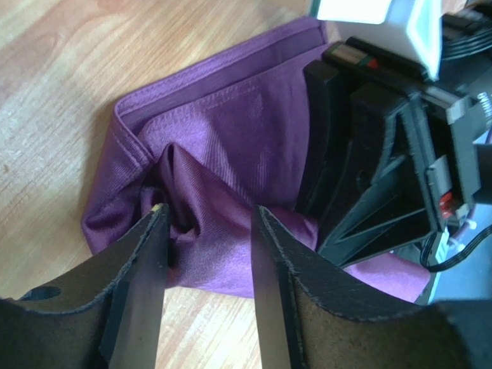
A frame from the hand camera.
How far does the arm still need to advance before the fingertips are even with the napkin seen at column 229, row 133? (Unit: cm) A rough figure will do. 7 cm.
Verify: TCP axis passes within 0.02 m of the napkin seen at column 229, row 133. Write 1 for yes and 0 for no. 0
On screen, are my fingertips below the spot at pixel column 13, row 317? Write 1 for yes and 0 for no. 0.
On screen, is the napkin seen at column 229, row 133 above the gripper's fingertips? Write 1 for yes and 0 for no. 1.
